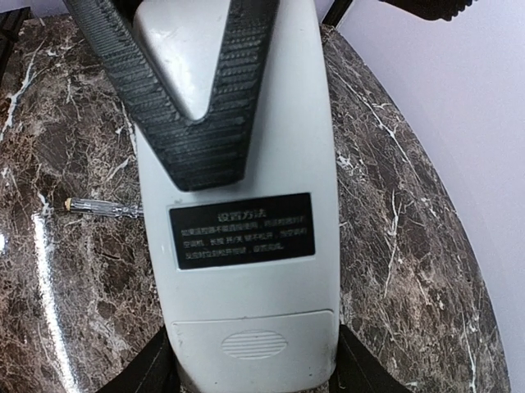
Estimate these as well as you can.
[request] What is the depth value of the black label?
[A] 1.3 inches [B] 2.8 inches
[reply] B
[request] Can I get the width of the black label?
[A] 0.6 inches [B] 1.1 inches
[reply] A
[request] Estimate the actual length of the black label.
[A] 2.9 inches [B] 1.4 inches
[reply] B
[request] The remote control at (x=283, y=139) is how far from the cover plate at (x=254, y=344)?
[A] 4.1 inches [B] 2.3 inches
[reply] B
